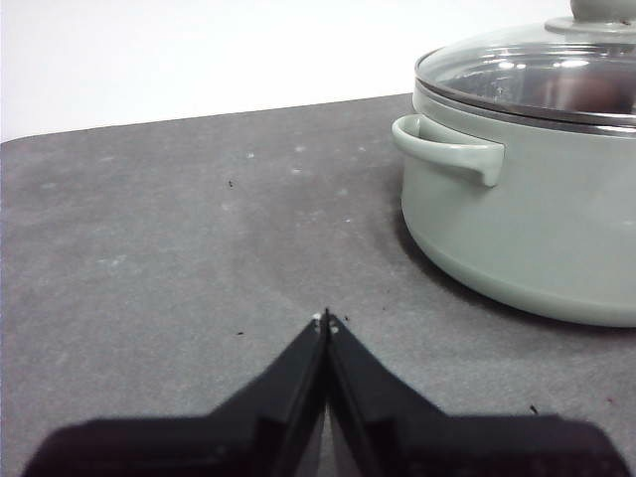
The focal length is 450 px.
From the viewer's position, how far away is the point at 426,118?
0.288 meters

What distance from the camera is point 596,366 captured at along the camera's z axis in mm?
266

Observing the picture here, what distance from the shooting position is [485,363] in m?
0.272

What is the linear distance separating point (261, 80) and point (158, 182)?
30.2 centimetres

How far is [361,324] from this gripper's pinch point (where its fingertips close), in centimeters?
17.8

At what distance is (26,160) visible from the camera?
0.605 meters

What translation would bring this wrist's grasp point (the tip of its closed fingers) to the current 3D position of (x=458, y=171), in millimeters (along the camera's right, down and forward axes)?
(79, -67, 136)

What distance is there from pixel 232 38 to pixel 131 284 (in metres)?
0.479

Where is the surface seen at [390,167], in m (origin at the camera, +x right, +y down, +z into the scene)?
(0.077, -0.085, 0.534)

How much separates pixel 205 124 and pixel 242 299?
446 millimetres

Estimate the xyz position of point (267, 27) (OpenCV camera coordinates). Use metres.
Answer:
(-0.088, -0.326, 0.697)

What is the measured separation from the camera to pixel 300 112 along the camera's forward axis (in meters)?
0.738

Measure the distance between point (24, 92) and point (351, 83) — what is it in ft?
1.644

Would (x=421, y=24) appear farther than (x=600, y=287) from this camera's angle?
Yes

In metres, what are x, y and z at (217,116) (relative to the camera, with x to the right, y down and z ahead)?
(-0.176, -0.199, 0.735)

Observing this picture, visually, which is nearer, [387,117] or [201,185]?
[201,185]

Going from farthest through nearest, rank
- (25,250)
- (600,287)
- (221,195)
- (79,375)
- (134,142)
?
1. (134,142)
2. (221,195)
3. (25,250)
4. (79,375)
5. (600,287)

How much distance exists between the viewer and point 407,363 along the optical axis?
0.276m

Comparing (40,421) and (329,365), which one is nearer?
(329,365)

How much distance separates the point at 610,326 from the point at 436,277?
0.115 meters

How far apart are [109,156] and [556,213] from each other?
557mm

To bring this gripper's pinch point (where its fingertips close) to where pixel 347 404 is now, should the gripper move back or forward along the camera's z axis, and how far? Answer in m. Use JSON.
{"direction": "back", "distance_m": 0.044}

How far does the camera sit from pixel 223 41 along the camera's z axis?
0.692 meters

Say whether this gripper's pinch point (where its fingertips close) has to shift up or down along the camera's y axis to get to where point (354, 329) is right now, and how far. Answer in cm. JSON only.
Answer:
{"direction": "down", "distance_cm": 3.4}

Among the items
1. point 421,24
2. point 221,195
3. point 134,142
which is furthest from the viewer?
point 421,24

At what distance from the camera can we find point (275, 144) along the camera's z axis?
615 mm

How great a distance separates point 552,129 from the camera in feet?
0.741
